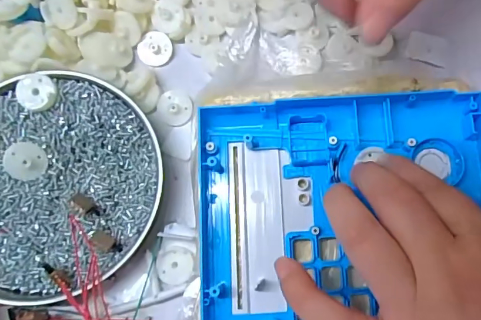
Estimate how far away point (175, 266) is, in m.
0.244
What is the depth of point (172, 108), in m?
0.269
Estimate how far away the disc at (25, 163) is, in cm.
25.1
